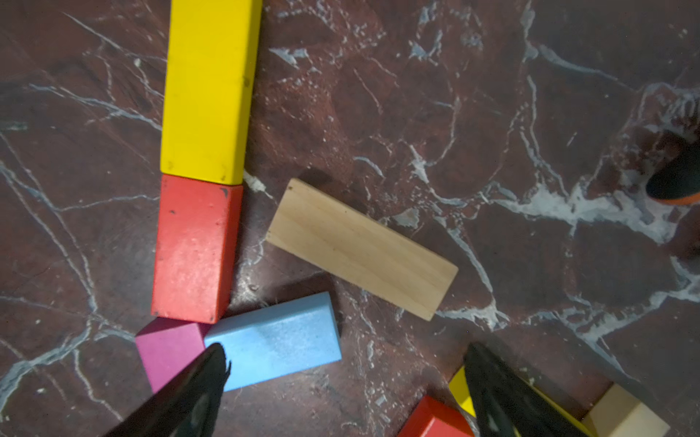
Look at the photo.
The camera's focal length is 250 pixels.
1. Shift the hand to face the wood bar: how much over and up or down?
Right by 0.6 centimetres / up by 2.3 centimetres.
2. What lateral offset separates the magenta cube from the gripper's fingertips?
Left by 8.3 centimetres.
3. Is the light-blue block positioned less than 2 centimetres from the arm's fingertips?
No.
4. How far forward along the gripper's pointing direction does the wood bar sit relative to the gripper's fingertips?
3.3 centimetres.
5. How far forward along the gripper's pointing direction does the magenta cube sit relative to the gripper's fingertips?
1.3 centimetres.
